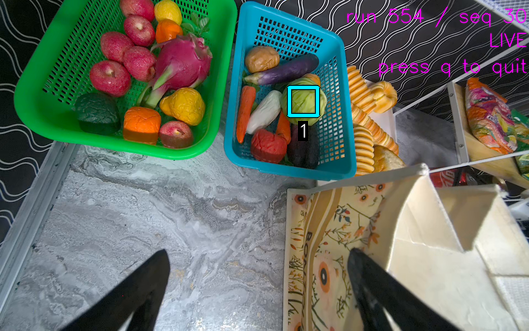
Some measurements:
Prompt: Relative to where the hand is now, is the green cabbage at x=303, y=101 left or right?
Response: Right, no doubt.

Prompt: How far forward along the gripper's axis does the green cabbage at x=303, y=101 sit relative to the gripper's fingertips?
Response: I'd say 31.5 centimetres.

